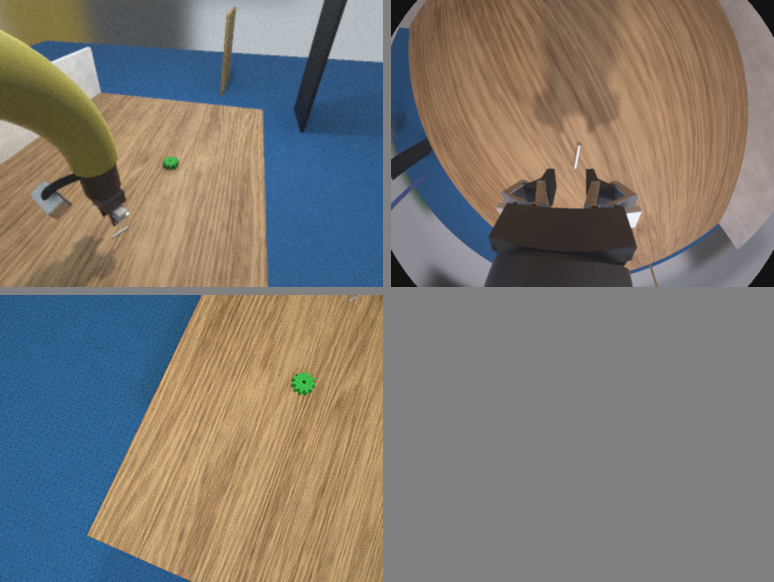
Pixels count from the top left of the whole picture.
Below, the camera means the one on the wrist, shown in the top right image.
how far ahead along the gripper direction is the driver bit Answer: 63 millimeters
Work out how far left or right the driver bit is from the claw. Answer: 5 millimeters to the right
